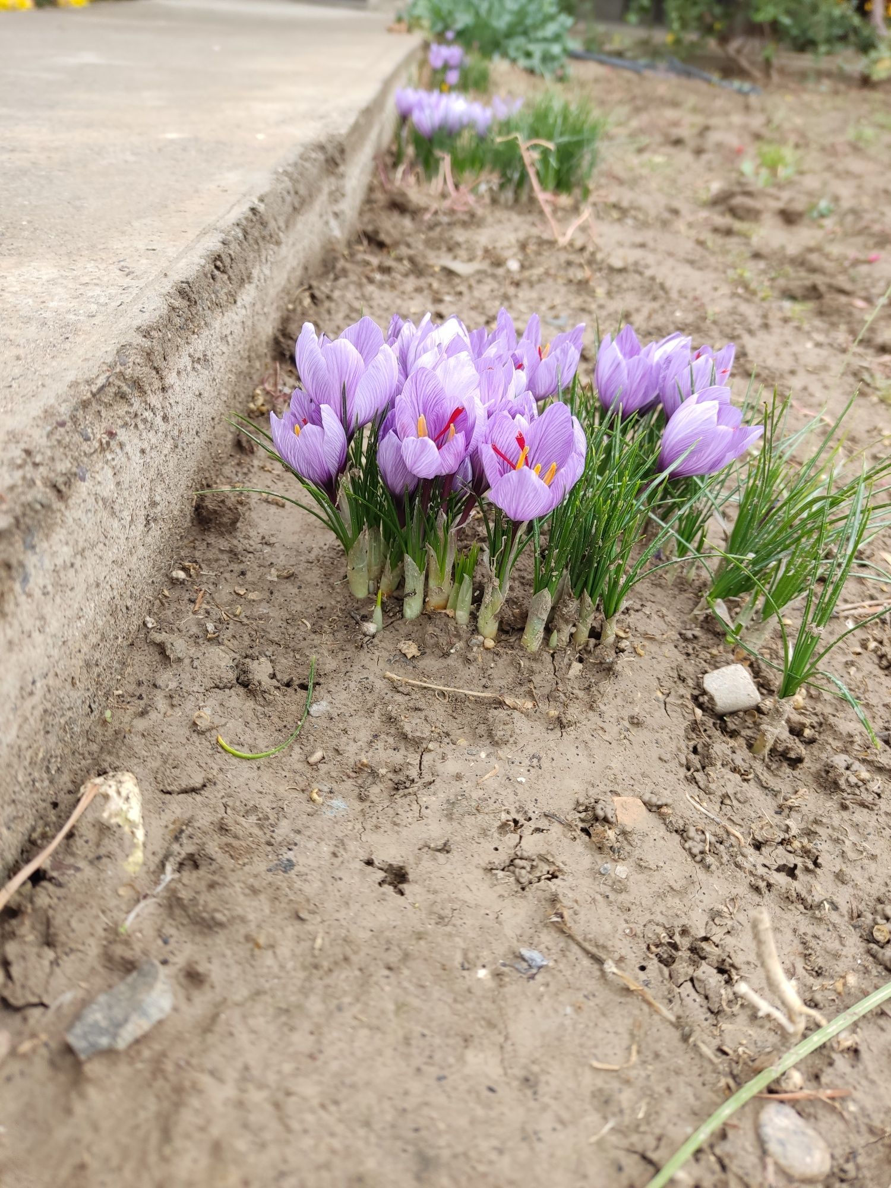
the black hose, width
Tell me briefly.

That'd be about 0.018 metres.

the cluster of crocus flowers at (x=485, y=444), width
Tell me briefly.

That'd be about 0.166 metres.

the gray stone at (x=122, y=1012), width
Tell me briefly.

That'd be about 0.016 metres.

What's the end-to-end length of the purple crocus flower at (x=437, y=416)? Tell me briefly.

Looks like 0.044 metres.

Between the purple crocus flower at (x=437, y=416) and the black hose, which is nearer the lens? Tell me briefly.

The purple crocus flower is nearer the lens.

depth of the gray stone at (x=122, y=1012)
Tell me briefly.

Close to 0.335 metres.

